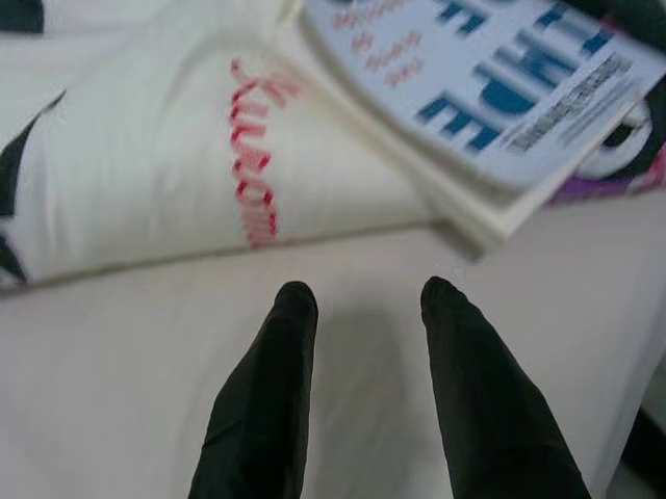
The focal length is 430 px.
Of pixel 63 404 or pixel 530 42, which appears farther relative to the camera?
pixel 63 404

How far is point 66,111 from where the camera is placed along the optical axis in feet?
0.757

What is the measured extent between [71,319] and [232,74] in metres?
0.201

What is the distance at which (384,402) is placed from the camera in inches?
9.51

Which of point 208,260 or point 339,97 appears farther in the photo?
point 208,260

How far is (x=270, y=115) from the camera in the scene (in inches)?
9.41

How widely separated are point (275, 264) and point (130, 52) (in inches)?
6.04

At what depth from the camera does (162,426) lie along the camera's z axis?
255 mm

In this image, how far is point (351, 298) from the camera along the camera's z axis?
0.268 meters

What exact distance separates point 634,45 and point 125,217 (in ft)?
0.975

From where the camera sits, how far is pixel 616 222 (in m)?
0.266

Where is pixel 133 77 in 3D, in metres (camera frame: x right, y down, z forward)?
(-0.114, -0.096, 0.237)

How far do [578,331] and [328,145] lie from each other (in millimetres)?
179

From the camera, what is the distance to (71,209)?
237mm

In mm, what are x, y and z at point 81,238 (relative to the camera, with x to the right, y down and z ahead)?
(-151, -6, 250)

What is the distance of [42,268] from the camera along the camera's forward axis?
0.266 m

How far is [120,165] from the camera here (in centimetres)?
23.1

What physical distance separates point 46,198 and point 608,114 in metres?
0.301

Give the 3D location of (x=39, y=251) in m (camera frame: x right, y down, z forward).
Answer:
(-0.177, 0.002, 0.251)

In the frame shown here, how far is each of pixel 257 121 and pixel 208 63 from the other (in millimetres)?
46
